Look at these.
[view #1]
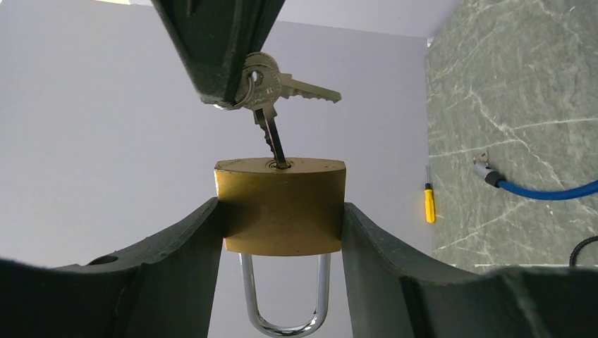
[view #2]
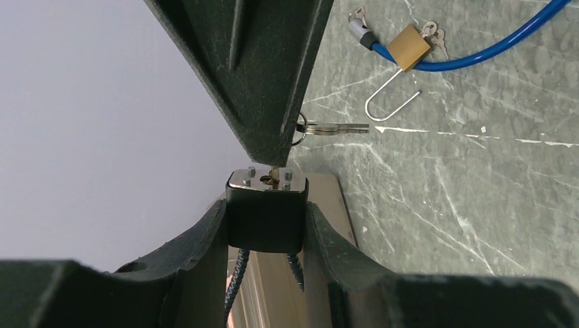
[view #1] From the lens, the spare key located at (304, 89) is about 5.0in away.
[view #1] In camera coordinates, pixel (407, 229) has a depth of 29.4in.
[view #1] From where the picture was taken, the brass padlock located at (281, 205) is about 5.0in away.
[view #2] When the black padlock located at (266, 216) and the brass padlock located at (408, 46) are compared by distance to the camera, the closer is the black padlock.
